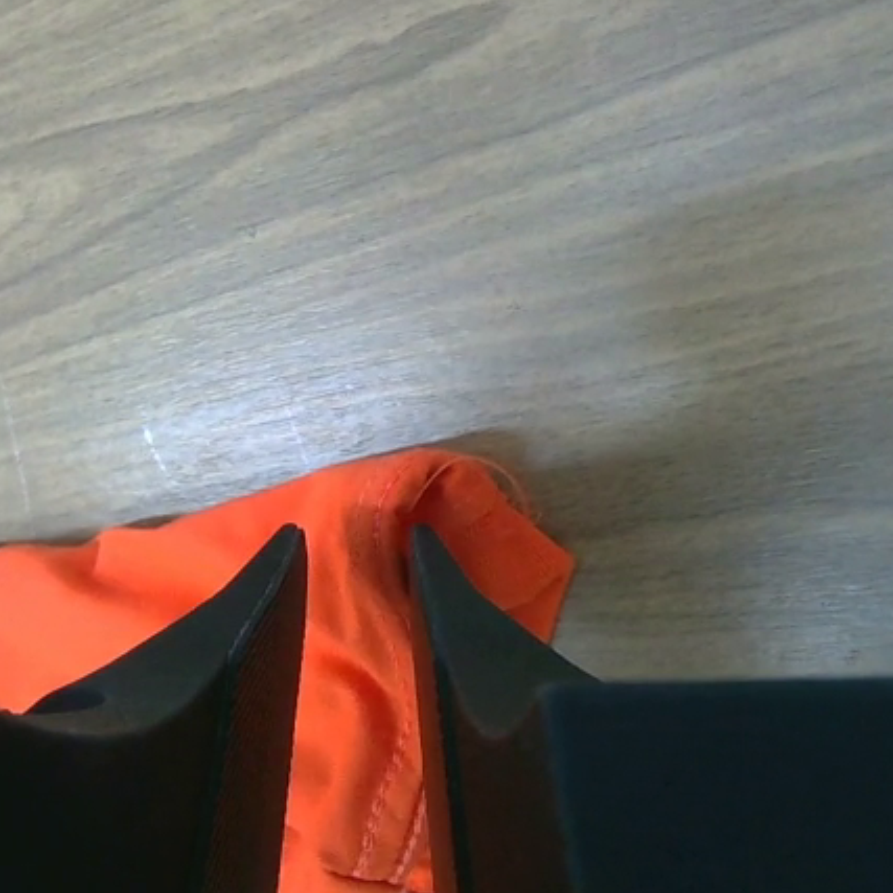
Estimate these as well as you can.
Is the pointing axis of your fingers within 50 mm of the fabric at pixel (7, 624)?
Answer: no
